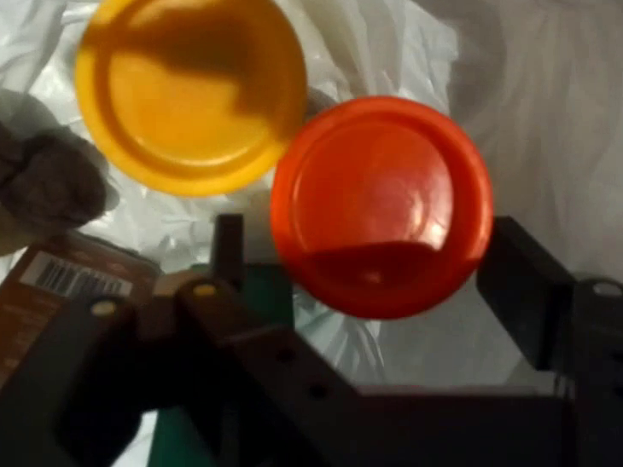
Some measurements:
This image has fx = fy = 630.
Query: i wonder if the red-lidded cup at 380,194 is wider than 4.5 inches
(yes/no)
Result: no
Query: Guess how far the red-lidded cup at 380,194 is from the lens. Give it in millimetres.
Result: 147
